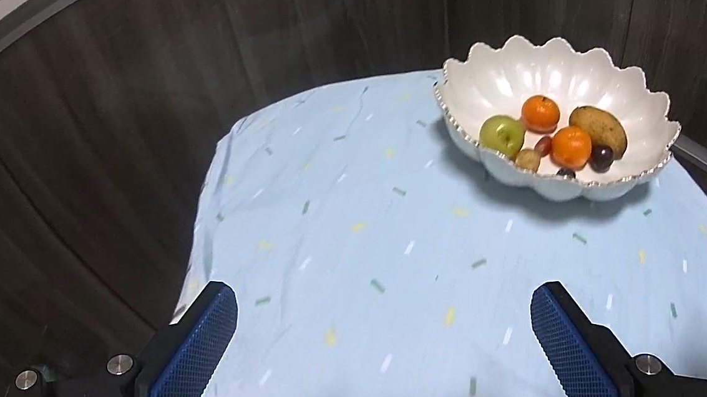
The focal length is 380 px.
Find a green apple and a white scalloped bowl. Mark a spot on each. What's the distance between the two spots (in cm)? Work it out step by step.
Green apple: pixel (500, 133), depth ~ 37.6 cm
White scalloped bowl: pixel (493, 82), depth ~ 48.3 cm
Gap across the image ~ 8.6 cm
Depth gap = 48.3 - 37.6 = 10.7 cm
Total distance = sqrt(gap across the image**2 + depth gap**2) = sqrt(8.6**2 + 10.7**2) = 13.7 cm
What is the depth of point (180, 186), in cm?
56.3
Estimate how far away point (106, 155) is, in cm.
45.0
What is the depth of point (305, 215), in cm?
38.5
